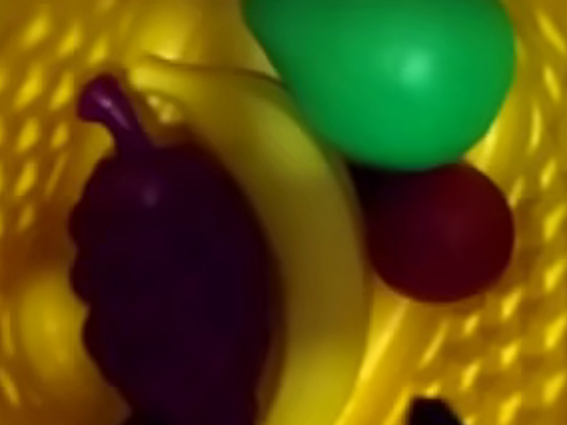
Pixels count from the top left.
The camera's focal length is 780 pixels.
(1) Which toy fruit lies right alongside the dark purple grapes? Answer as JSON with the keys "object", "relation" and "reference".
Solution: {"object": "banana", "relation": "next to", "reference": "grapes"}
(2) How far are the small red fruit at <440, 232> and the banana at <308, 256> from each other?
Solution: 38 mm.
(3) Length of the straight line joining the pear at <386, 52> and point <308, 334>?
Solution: 87 mm.
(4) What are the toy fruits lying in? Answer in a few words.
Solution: A yellow plastic basket
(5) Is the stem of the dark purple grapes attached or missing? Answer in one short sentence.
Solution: The stem is attached to the grapes.
